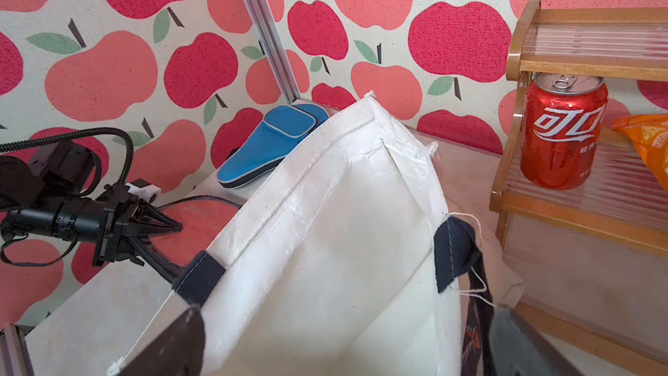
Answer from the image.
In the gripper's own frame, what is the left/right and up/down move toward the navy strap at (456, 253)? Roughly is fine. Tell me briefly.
You'd move 69 millimeters right and 58 millimeters down.
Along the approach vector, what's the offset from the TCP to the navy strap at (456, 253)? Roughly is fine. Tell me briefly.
90 millimeters forward.
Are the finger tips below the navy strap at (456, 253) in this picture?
Yes.
